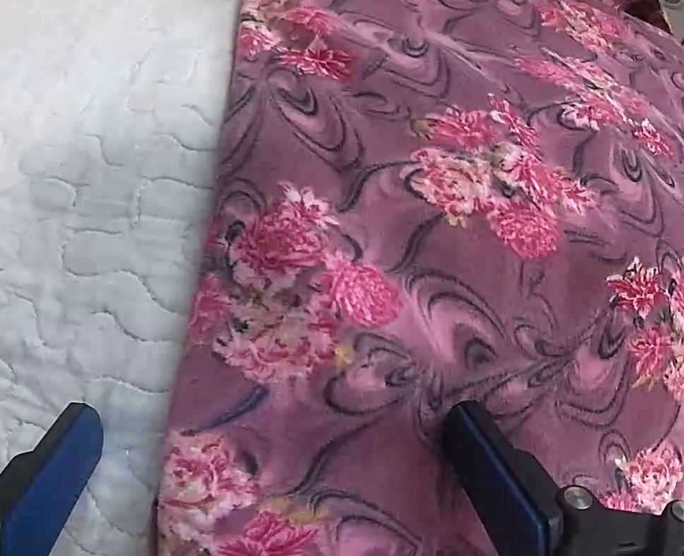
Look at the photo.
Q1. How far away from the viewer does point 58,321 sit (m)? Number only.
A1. 0.100

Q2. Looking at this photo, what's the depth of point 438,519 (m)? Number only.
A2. 0.094

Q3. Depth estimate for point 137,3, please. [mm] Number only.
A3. 161

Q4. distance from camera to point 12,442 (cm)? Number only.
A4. 8.1

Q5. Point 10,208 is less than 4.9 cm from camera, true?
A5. no

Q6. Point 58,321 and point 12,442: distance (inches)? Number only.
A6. 1.4

